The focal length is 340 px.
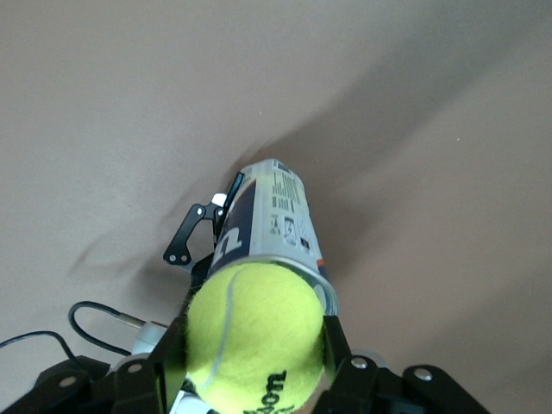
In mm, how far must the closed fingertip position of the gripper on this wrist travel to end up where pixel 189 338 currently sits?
38

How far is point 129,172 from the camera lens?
0.347 metres

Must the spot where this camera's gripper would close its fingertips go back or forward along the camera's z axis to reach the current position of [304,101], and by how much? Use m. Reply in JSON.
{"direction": "forward", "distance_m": 0.156}

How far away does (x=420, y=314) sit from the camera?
42.4 centimetres

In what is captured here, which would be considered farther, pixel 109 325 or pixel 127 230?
pixel 109 325

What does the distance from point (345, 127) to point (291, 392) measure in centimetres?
26.1

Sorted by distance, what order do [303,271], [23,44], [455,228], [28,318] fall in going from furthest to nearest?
[28,318] > [455,228] > [23,44] > [303,271]

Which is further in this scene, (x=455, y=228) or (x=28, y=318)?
(x=28, y=318)

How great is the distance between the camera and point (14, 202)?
36.5cm

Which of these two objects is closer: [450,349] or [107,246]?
[107,246]

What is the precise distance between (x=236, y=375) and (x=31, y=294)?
1.387ft

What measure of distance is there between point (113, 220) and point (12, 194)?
110 mm

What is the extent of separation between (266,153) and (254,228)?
172 millimetres

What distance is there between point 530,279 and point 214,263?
1.316 ft

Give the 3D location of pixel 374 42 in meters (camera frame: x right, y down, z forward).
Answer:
(0.087, -0.149, 0.298)

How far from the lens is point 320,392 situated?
1.297ft

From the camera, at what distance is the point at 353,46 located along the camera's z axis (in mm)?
299

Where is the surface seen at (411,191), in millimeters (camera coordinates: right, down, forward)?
(143, -18, 357)

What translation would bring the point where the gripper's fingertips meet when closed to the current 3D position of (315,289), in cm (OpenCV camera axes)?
(3.0, -1.9, 0.6)

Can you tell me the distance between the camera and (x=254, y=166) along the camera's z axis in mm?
293

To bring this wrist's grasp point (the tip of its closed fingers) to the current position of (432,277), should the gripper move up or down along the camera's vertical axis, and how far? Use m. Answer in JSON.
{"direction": "down", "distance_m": 0.024}

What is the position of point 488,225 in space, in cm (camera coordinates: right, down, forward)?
(23.6, 1.9, 37.1)

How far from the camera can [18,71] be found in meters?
0.309

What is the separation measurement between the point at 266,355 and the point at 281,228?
7.6 cm

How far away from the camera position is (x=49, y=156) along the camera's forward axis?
34.2 cm

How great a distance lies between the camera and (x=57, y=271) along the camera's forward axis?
40.3 centimetres

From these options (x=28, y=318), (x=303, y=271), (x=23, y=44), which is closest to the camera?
(x=303, y=271)
